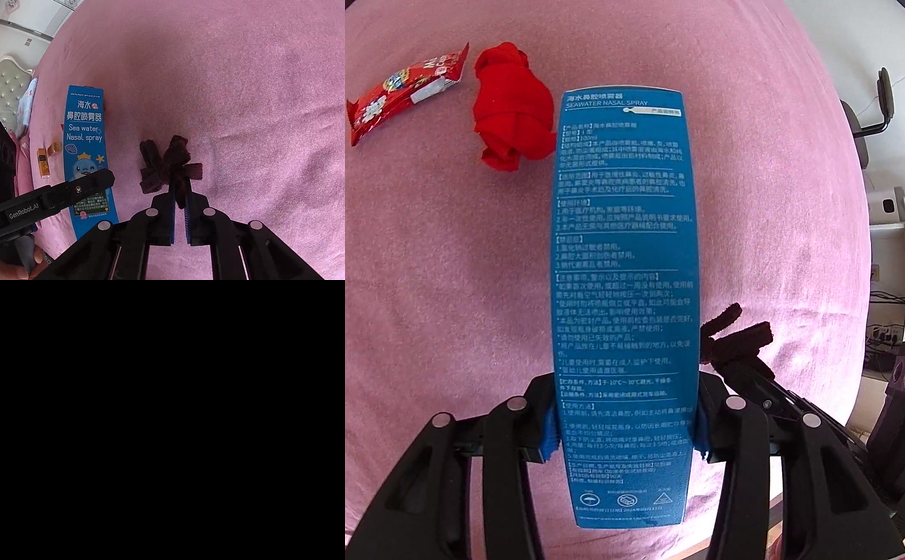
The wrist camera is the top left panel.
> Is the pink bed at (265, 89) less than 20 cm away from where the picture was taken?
Yes
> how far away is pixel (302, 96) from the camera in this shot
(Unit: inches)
Roughly 4.1 in
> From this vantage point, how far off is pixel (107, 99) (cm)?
Roughly 24.0 cm
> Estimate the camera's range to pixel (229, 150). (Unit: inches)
Roughly 5.5 in
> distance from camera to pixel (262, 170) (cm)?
Roughly 12.1 cm
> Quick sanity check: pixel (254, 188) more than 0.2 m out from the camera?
No
